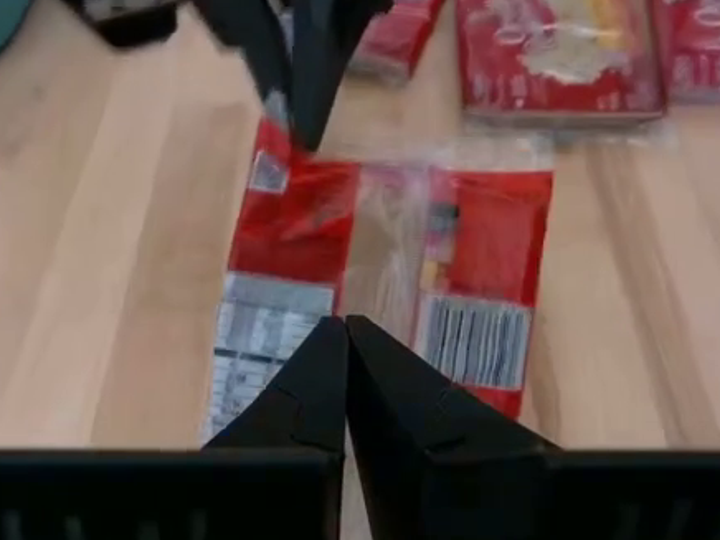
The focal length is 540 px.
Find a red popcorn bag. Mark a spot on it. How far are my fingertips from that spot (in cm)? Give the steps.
Where the fingertips would meet: at (346, 350), depth ≈ 11.0 cm
Red popcorn bag: at (554, 43), depth ≈ 31.5 cm
Forward = object depth - fingertip depth = 31.5 - 11.0 = 20.5 cm
Right of the fingertips ≈ 14.2 cm
Down from the fingertips ≈ -14.5 cm
Total distance = sqrt(forward^2 + right^2 + down^2) = sqrt(20.5^2 + 14.2^2 + (-14.5)^2) = 28.8 cm
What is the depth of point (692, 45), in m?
0.305
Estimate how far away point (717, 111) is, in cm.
29.3
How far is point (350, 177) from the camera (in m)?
0.187
